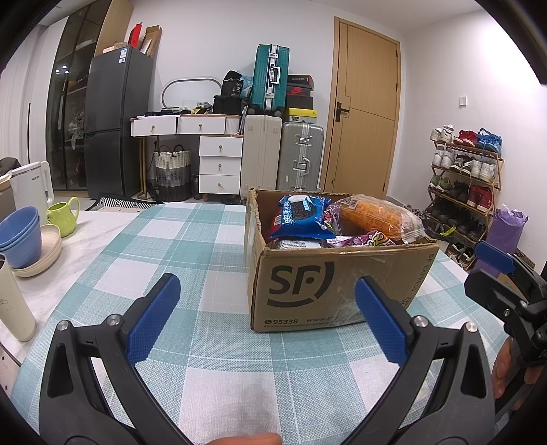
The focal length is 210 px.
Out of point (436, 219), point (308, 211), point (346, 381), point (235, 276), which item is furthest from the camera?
point (436, 219)

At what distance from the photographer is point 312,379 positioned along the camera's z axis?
158 millimetres

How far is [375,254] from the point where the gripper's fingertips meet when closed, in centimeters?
11.2

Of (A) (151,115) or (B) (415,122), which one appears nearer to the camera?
(A) (151,115)

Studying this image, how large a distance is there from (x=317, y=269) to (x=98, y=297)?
0.932 feet

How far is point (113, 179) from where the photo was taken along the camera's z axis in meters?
1.760

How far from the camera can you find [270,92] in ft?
5.447

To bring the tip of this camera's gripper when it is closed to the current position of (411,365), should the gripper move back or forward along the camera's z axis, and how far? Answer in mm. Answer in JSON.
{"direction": "back", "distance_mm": 87}

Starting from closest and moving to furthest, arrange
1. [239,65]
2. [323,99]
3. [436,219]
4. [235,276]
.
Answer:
[235,276] → [436,219] → [239,65] → [323,99]

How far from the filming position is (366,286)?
0.094 metres

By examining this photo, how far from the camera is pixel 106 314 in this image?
0.604 ft

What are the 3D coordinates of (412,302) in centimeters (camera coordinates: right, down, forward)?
(21.3, 12.9, 23.6)

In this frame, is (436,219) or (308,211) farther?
(436,219)

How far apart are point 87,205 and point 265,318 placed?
7.804 feet

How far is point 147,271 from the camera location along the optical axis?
0.918 ft

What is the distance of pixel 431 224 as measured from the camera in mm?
1206

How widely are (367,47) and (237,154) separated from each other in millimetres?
2590

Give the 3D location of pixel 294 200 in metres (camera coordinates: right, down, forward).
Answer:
(0.032, -0.017, 0.259)

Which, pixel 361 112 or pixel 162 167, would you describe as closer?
pixel 162 167

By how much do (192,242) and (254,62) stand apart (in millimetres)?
2446

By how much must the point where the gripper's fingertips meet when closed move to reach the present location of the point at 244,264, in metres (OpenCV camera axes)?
(-0.038, 0.046, 0.205)

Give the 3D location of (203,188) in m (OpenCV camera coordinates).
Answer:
(-0.599, -0.247, 1.895)

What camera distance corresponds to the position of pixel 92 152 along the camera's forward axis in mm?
1630

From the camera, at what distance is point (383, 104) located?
243.0 cm

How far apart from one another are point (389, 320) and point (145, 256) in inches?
14.08

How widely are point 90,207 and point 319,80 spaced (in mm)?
2990

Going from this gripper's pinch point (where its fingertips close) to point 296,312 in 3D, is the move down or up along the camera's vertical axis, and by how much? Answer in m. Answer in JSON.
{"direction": "down", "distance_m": 0.066}
